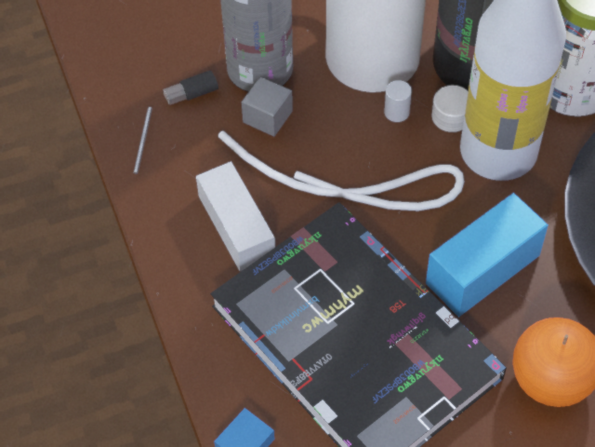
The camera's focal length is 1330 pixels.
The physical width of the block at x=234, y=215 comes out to 34 millimeters.
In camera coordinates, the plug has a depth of 1046 millimeters.
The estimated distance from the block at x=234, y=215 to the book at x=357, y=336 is 129 millimeters.
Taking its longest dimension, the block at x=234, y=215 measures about 77 millimeters.
